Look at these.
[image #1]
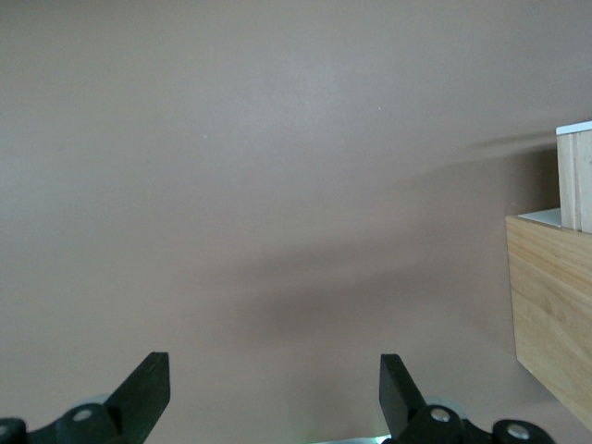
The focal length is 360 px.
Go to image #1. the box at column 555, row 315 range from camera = 484 mm
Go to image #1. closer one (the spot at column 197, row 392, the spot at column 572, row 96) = the spot at column 572, row 96
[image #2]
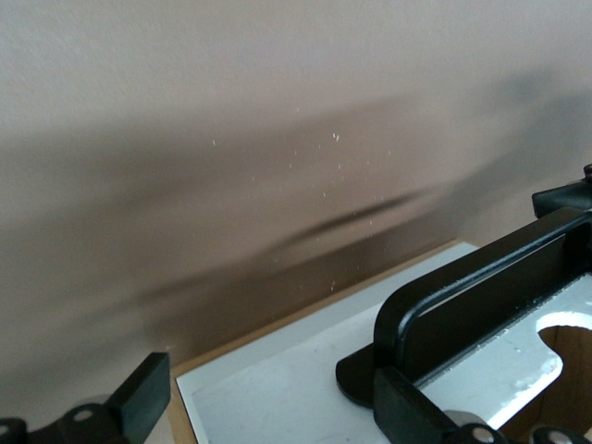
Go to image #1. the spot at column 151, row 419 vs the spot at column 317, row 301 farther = the spot at column 317, row 301
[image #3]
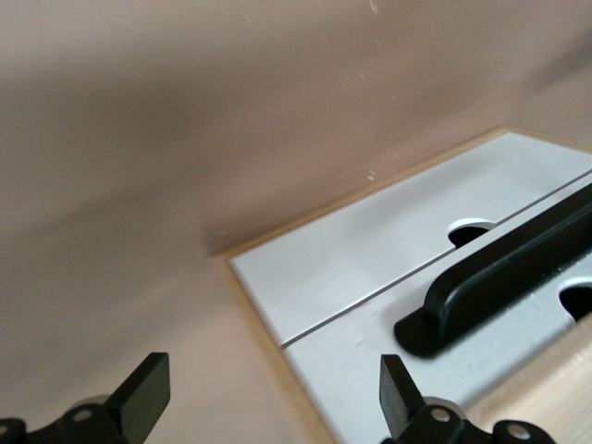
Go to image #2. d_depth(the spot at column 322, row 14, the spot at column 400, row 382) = 126 mm
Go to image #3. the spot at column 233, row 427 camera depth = 416 mm
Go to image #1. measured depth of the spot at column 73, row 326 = 629 mm
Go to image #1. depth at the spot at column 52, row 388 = 655 mm
